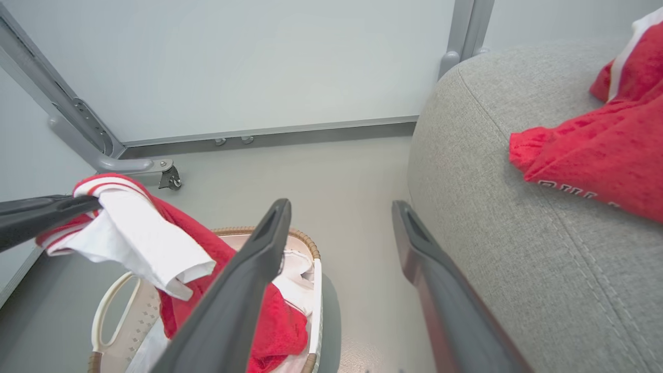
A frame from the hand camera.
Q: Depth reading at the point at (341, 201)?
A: 60.4cm
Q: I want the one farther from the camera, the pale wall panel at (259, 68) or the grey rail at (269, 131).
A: the grey rail
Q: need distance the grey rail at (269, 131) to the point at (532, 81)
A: 60.8cm
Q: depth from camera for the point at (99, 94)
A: 64.7cm
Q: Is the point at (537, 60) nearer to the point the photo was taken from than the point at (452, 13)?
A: yes
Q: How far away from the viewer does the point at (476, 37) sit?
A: 53.3cm
